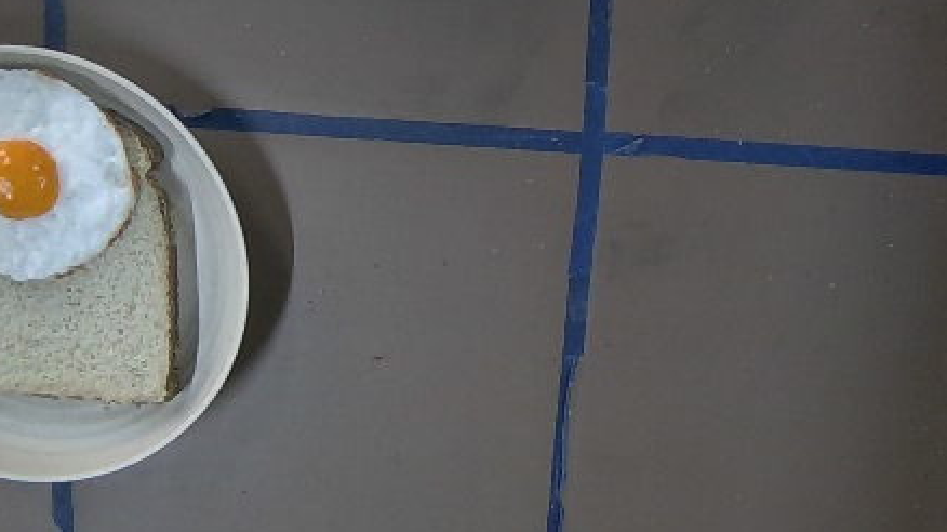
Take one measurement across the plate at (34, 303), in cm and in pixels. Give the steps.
Real size ~ 19.9 cm
Endpoints: (34, 48), (34, 481)
Size in pixels = 481 - 48 = 433 px
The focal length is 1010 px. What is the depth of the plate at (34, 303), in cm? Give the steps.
Depth = focal length * real size / size in pixels = 1010 * 19.9 / 433 = 46.4 cm
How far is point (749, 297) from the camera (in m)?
0.47
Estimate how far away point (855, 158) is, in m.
0.46
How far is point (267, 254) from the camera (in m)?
0.47
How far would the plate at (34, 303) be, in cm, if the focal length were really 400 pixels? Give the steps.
Depth = focal length * real size / size in pixels = 400 * 19.9 / 433 = 18.4 cm
